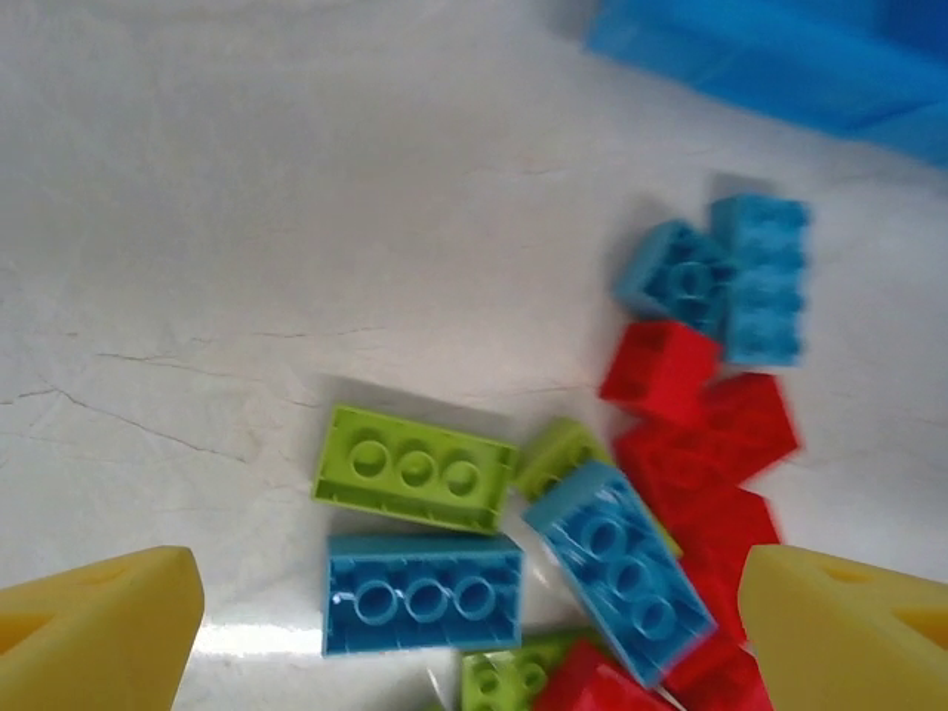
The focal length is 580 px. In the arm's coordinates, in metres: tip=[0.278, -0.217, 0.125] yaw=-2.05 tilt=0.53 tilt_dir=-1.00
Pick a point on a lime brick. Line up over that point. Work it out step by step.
Lime brick: pixel (416, 471)
Spot straight below the gripper: (380, 465)
Error right in the picture ≈ 0.012 m
Error up in the picture ≈ -0.004 m
Picture right, in the arm's axes = (cos(yaw), sin(yaw)) = (cos(-2.05), sin(-2.05)) = (-0.461, -0.887)
Picture up, in the arm's axes = (-sin(yaw), cos(yaw)) = (0.887, -0.461)
Move = error right × picture right + error up × picture up = 0.012 × (-0.461, -0.887) + (-0.004) × (0.887, -0.461) = (-0.009, -0.009) m
Target = tip + move = (0.278, -0.217) + (-0.009, -0.009) = (0.269, -0.226) m
Distance to move = √((-0.009)² + (-0.009)²) = 0.013 m
Lined up to begin with (within 0.02 m)? 0.013 < 0.02, so yes
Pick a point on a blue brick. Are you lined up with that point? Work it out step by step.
Blue brick: pixel (422, 594)
Spot straight below the gripper: (380, 465)
Error right in the picture ≈ 0.013 m
Error up in the picture ≈ -0.042 m
Picture right, in the arm's axes = (cos(yaw), sin(yaw)) = (cos(-2.05), sin(-2.05)) = (-0.461, -0.887)
Picture up, in the arm's axes = (-sin(yaw), cos(yaw)) = (0.887, -0.461)
Move = error right × picture right + error up × picture up = 0.013 × (-0.461, -0.887) + (-0.042) × (0.887, -0.461) = (-0.043, 0.008) m
Target = tip + move = (0.278, -0.217) + (-0.043, 0.008) = (0.235, -0.209) m
Distance to move = √((-0.043)² + 0.008²) = 0.044 m
Lined up (within 0.02 m)? 0.044 ≥ 0.02, so no
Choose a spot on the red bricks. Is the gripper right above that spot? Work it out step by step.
Red bricks: pixel (696, 430)
Spot straight below the gripper: (380, 465)
Error right in the picture ≈ 0.112 m
Error up in the picture ≈ 0.008 m
Picture right, in the arm's axes = (cos(yaw), sin(yaw)) = (cos(-2.05), sin(-2.05)) = (-0.461, -0.887)
Picture up, in the arm's axes = (-sin(yaw), cos(yaw)) = (0.887, -0.461)
Move = error right × picture right + error up × picture up = 0.112 × (-0.461, -0.887) + 0.008 × (0.887, -0.461) = (-0.045, -0.103) m
Target = tip + move = (0.278, -0.217) + (-0.045, -0.103) = (0.233, -0.320) m
Distance to move = √((-0.045)² + (-0.103)²) = 0.112 m
Lined up (within 0.02 m)? 0.112 ≥ 0.02, so no
